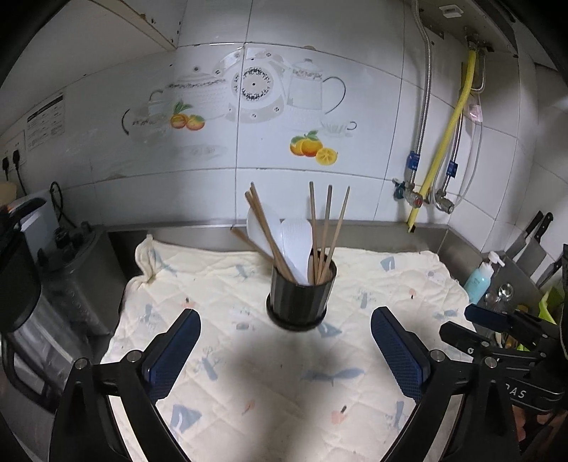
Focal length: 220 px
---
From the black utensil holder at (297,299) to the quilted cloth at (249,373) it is 0.139 m.
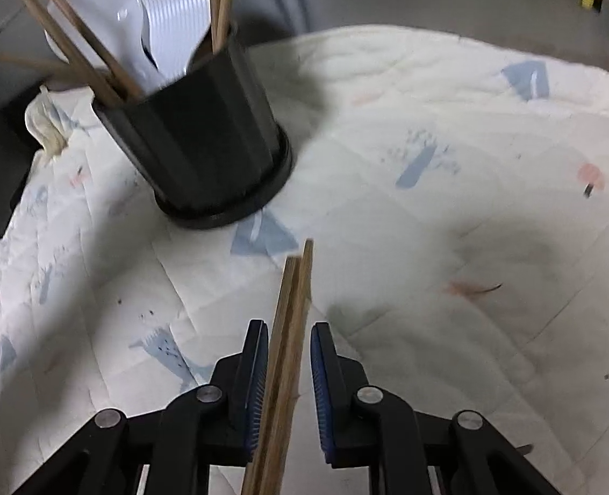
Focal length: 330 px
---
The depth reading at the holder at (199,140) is 0.169 m.
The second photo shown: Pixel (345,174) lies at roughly 0.225 m from the camera.
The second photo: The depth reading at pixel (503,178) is 0.191 m.
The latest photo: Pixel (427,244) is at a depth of 0.184 m.
